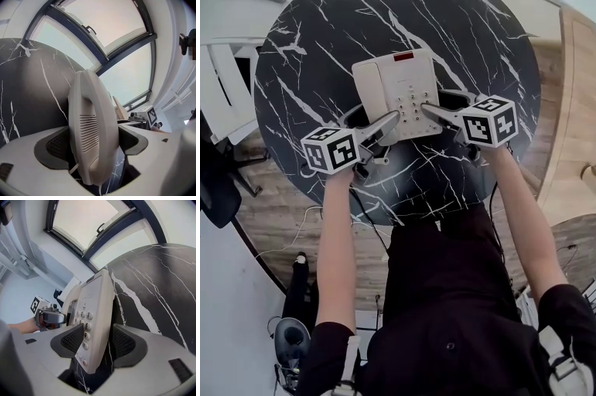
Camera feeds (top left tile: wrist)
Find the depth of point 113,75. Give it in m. 0.896 meters
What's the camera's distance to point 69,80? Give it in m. 0.181 meters
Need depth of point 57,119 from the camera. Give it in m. 0.089 meters
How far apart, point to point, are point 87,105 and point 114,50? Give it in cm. 80.1 centimeters
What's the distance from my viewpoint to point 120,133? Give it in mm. 91 millimeters
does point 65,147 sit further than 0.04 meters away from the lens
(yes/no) yes
